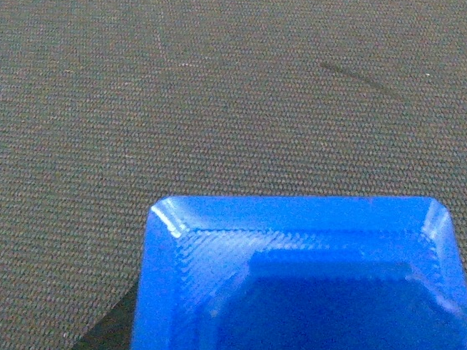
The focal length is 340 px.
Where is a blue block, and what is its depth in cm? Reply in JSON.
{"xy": [243, 273], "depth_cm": 5.5}
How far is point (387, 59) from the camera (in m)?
0.15
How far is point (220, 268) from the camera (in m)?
0.06
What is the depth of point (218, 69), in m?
0.15
